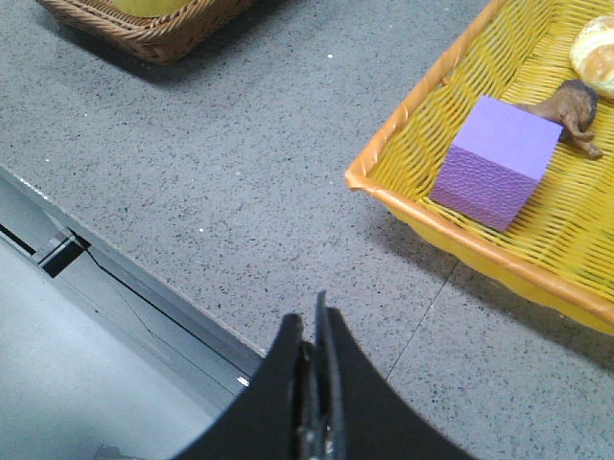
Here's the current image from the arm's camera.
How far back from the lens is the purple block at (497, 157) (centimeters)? 30.8 cm
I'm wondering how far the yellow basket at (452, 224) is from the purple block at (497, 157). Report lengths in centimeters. 6.5 cm
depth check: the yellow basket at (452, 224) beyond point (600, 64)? No
